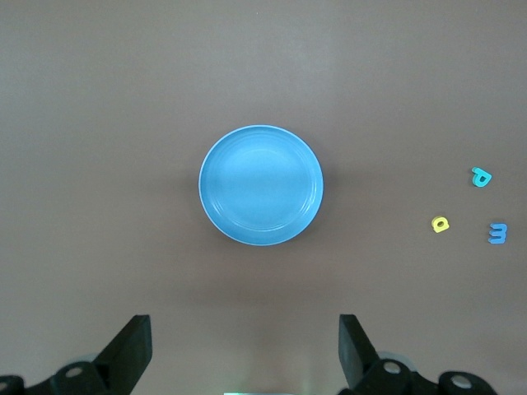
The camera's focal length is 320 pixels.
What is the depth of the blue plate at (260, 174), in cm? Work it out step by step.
Physical span ≈ 19.4 cm
Edges: (199, 185), (322, 185)
Span in the image = 322 − 199 = 123 px
Depth = focal length × physical span ÷ span in the image = 320 × 19.4 ÷ 123 = 50.5 cm
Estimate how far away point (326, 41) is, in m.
0.47
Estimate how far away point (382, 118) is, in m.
0.50
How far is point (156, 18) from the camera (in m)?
0.47
